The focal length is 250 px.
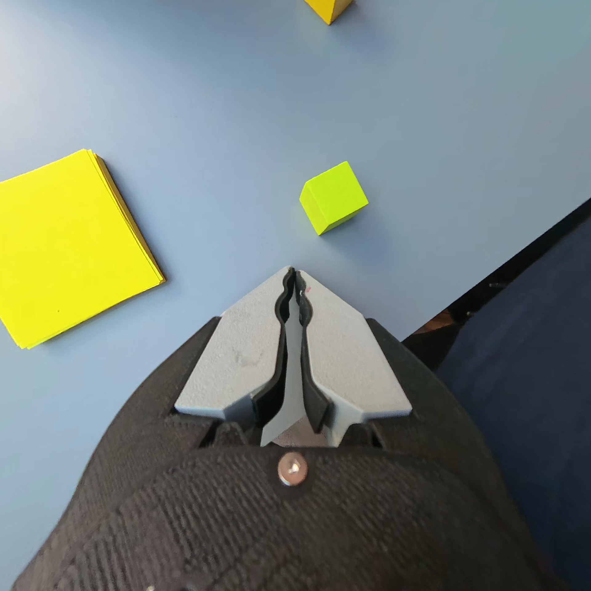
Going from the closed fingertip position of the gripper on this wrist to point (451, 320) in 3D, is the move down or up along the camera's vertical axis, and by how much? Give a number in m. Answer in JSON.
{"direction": "down", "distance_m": 0.035}

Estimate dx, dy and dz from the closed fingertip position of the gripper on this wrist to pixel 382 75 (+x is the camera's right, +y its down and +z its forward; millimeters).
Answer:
(56, -127, 7)

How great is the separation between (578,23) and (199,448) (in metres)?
0.338

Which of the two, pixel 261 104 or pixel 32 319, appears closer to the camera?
pixel 32 319

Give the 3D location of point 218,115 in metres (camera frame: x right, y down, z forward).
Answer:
(-0.046, -0.108, 0.148)

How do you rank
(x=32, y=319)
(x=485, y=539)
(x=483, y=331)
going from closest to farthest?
1. (x=485, y=539)
2. (x=32, y=319)
3. (x=483, y=331)

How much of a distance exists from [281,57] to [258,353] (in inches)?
7.08

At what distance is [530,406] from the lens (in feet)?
0.375

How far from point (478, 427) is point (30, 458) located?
0.247 m

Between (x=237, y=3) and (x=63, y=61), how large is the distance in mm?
105

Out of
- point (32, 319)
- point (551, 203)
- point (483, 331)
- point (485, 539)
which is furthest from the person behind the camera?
point (551, 203)

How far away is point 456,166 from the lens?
0.167 m

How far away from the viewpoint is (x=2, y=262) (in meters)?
0.126

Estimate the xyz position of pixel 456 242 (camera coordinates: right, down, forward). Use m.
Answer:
(0.109, -0.036, 0.167)

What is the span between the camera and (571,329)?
0.114 m

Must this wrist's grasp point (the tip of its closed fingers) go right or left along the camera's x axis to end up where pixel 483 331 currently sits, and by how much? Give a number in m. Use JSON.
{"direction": "right", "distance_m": 0.114}

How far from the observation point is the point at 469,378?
0.486 ft

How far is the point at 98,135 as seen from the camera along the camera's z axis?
5.53 inches

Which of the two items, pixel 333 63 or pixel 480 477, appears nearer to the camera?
pixel 480 477

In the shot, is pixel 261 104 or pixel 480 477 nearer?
pixel 480 477

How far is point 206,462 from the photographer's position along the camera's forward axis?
0.166ft

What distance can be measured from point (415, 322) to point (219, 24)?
219 mm

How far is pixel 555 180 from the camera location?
0.175 m

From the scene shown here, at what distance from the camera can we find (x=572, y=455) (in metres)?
0.096

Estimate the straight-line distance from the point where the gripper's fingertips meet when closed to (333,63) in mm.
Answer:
133

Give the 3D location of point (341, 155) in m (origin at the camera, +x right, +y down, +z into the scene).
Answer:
(0.029, -0.089, 0.157)

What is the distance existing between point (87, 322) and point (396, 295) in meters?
0.186
